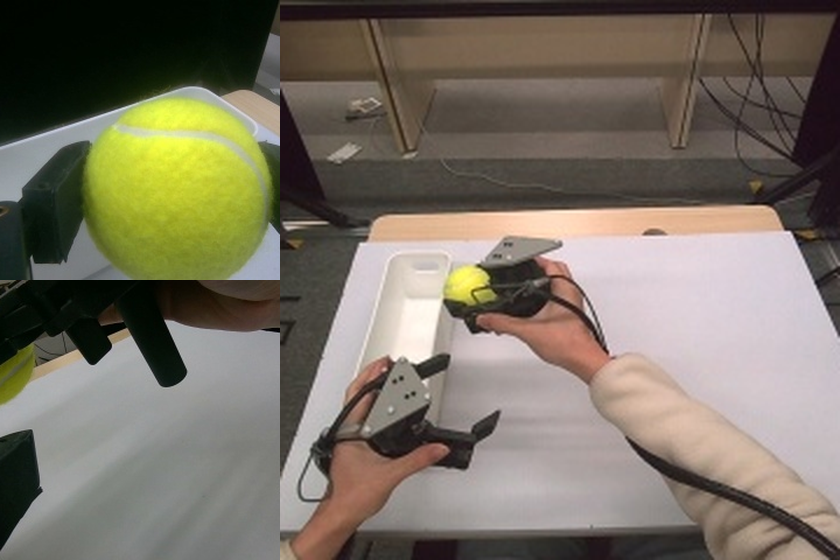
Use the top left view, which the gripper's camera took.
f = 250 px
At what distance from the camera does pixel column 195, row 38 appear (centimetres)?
129

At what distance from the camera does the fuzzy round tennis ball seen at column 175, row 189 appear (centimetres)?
6

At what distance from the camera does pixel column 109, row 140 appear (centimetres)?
7

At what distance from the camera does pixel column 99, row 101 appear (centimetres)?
130

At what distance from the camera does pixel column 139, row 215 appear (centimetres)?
6

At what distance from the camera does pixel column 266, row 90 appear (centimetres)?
176

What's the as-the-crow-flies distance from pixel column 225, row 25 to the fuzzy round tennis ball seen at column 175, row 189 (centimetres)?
142

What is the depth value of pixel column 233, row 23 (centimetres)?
124

